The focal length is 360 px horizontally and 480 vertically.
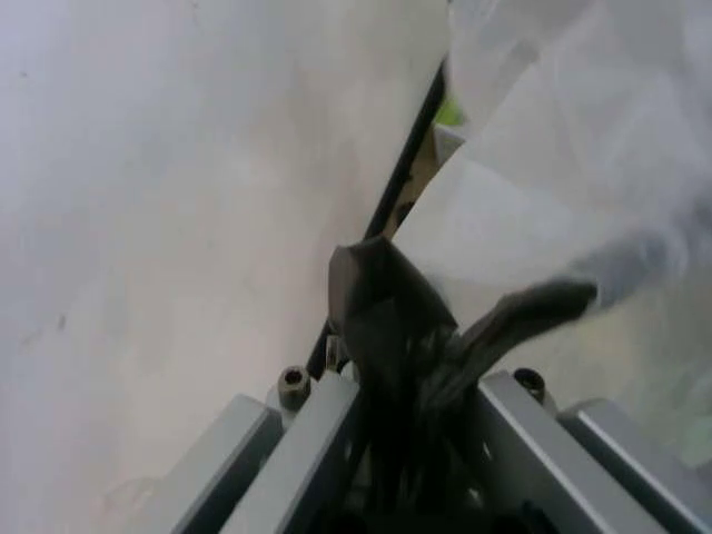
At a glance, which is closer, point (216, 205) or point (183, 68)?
point (183, 68)

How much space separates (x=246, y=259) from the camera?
0.461m

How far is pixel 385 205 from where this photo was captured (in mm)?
732

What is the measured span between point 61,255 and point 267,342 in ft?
0.938

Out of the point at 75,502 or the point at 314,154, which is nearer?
the point at 75,502

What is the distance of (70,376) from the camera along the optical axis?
1.054ft

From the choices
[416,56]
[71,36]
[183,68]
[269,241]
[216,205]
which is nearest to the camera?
[71,36]

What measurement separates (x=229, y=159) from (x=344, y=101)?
21.2 cm

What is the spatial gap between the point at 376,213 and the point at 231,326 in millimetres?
345

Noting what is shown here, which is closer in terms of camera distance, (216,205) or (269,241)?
(216,205)

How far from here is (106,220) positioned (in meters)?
0.312

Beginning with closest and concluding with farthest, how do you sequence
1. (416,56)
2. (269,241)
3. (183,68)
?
(183,68) < (269,241) < (416,56)

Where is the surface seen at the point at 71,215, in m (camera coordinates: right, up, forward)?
(-0.223, 0.034, 0.290)

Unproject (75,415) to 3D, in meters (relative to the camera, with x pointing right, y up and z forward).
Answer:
(-0.253, -0.099, 0.333)

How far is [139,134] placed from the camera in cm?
31.6

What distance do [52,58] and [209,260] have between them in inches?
7.69

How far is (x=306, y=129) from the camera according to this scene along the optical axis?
49.0cm

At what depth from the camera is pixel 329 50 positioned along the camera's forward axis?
1.600ft

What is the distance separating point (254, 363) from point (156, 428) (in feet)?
0.477

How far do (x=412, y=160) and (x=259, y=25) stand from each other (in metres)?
0.437

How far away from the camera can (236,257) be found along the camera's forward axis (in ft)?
1.462

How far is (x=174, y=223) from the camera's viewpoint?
1.198 feet

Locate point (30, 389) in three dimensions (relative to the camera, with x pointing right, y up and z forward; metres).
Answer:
(-0.263, -0.073, 0.298)
